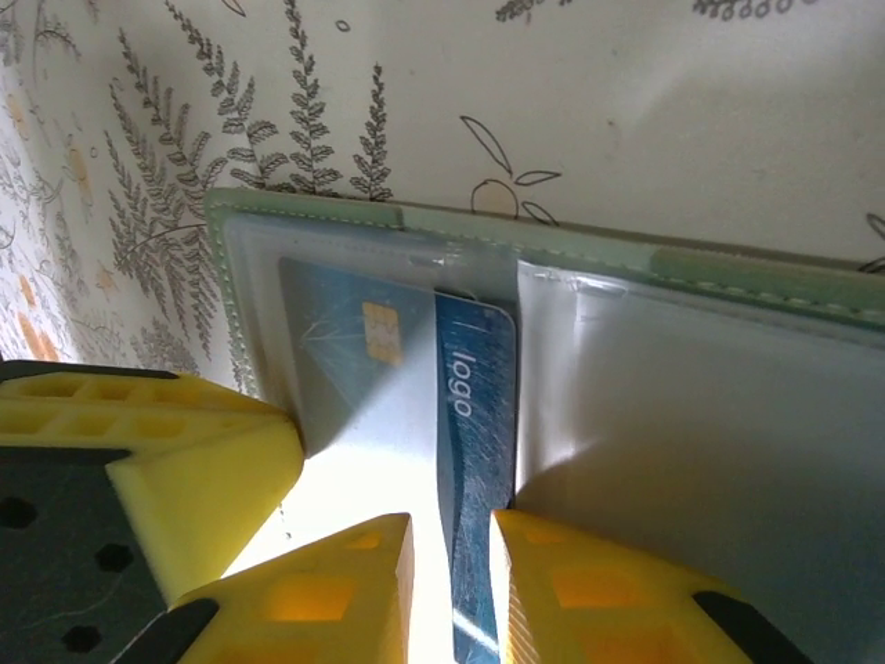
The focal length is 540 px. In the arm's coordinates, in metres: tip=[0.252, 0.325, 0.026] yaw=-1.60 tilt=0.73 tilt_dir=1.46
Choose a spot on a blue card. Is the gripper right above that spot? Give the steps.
Blue card: pixel (474, 331)
Going straight down, the gripper lands at: (484, 511)
Error right in the picture ≈ -0.001 m
Error up in the picture ≈ 0.036 m
Picture right, in the arm's axes = (cos(yaw), sin(yaw)) = (cos(-1.60), sin(-1.60)) = (-0.029, -1.000)
Picture up, in the arm's axes = (-sin(yaw), cos(yaw)) = (1.000, -0.029)
Move = error right × picture right + error up × picture up = -0.001 × (-0.029, -1.000) + 0.036 × (1.000, -0.029) = (0.036, 0.000) m
Goal = tip + move = (0.252, 0.325) + (0.036, 0.000) = (0.288, 0.325) m
Length of the move = √(0.036² + 0.000²) = 0.036 m
Lined up (within 0.02 m)? 0.036 ≥ 0.02, so no
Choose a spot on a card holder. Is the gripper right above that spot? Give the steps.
Card holder: pixel (701, 386)
Going straight down, the gripper lands at: (484, 511)
Error right in the picture ≈ 0.032 m
Error up in the picture ≈ 0.036 m
Picture right, in the arm's axes = (cos(yaw), sin(yaw)) = (cos(-1.60), sin(-1.60)) = (-0.029, -1.000)
Picture up, in the arm's axes = (-sin(yaw), cos(yaw)) = (1.000, -0.029)
Move = error right × picture right + error up × picture up = 0.032 × (-0.029, -1.000) + 0.036 × (1.000, -0.029) = (0.035, -0.033) m
Goal = tip + move = (0.252, 0.325) + (0.035, -0.033) = (0.287, 0.292) m
Length of the move = √(0.035² + (-0.033)²) = 0.048 m
Lined up (within 0.02 m)? 0.048 ≥ 0.02, so no
